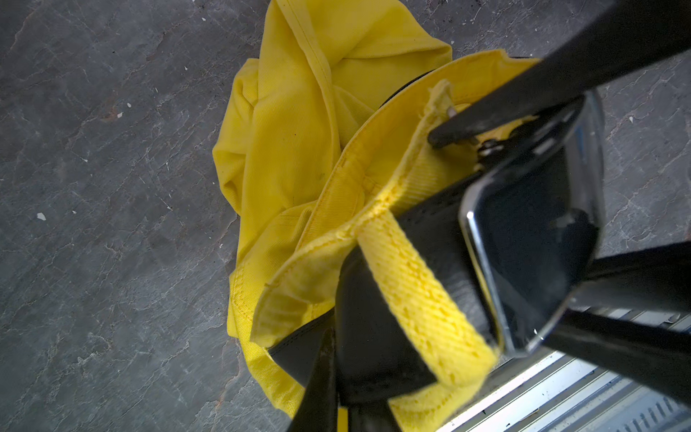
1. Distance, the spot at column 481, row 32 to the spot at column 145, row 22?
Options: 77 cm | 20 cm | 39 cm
39 cm
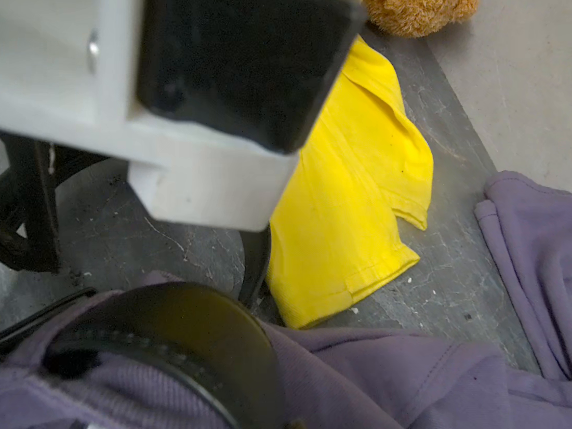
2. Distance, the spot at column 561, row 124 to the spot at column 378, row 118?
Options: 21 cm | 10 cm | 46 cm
21 cm
